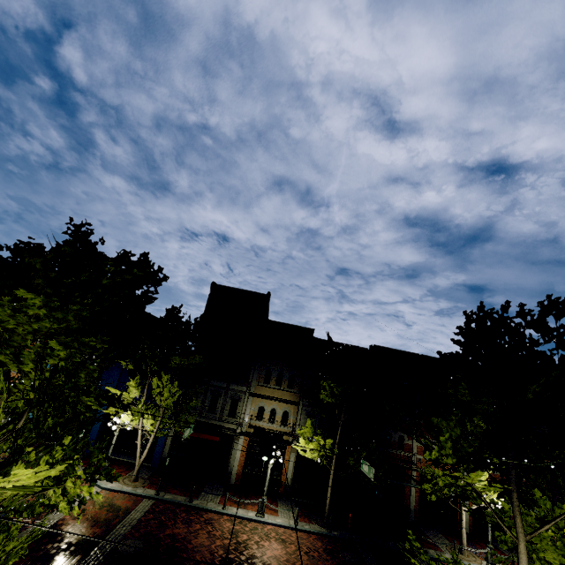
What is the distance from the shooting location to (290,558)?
13.5 metres

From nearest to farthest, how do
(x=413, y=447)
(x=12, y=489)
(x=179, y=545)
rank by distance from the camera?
(x=12, y=489)
(x=179, y=545)
(x=413, y=447)

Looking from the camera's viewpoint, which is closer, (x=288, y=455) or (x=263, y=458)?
(x=263, y=458)

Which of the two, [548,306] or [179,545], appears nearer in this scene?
[548,306]

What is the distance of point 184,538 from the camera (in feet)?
44.0

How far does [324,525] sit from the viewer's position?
669 inches

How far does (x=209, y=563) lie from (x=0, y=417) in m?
4.21

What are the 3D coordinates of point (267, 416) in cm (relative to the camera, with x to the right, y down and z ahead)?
(-122, 1055, 2228)

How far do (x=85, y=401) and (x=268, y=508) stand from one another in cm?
1776

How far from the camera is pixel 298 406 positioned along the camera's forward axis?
22.2 m

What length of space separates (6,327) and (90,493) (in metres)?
3.00

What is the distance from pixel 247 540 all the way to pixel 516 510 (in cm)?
1322

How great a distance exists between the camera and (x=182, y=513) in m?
15.5

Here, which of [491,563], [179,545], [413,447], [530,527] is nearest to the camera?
[530,527]

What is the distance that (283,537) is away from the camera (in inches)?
598

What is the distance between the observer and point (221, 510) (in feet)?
53.4

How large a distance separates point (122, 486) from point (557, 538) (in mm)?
19769

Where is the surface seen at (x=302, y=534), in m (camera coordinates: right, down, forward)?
(1.11, 14.12, 15.83)

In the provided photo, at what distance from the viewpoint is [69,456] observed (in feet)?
17.4

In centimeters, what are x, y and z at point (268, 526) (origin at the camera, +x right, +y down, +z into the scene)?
(-77, 1376, 1593)

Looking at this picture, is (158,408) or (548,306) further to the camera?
(158,408)

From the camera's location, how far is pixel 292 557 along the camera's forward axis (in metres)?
13.6

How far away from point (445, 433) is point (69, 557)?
47.6 ft
